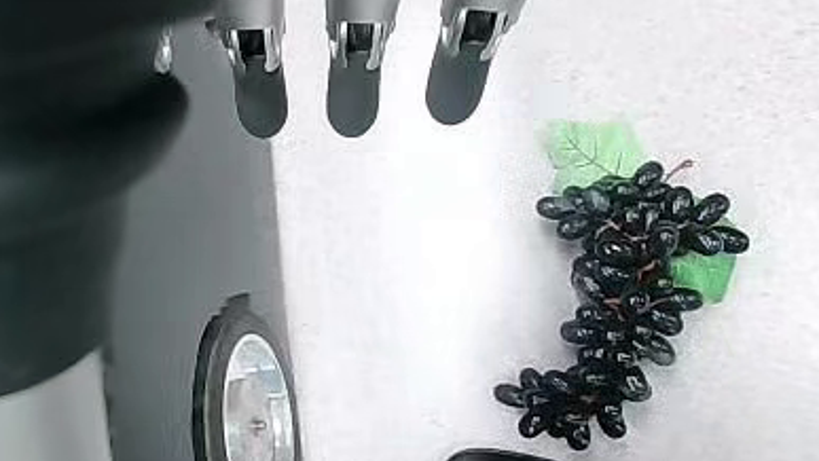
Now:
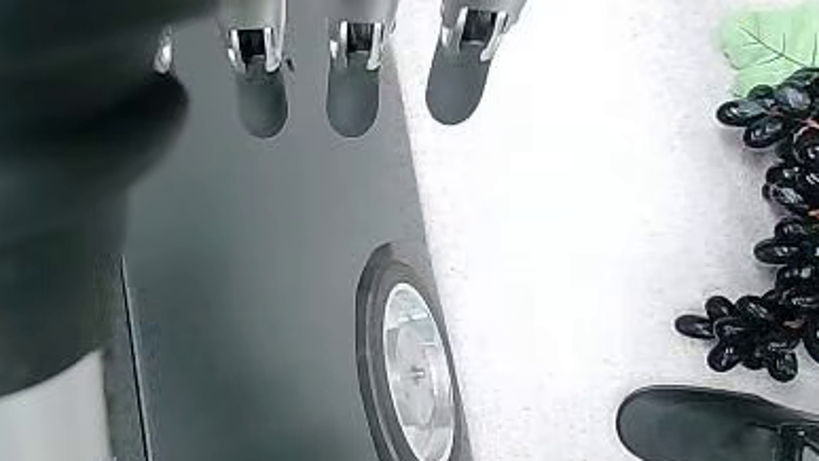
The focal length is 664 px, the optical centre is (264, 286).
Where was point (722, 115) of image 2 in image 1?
[541, 208]
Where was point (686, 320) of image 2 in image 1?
[503, 388]
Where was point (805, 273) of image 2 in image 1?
[598, 354]
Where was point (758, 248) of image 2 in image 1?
[563, 328]
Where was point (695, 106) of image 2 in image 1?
[520, 198]
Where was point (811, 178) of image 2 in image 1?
[606, 271]
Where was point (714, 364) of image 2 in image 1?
[523, 431]
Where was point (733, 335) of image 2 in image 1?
[539, 405]
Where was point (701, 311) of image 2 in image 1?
[515, 381]
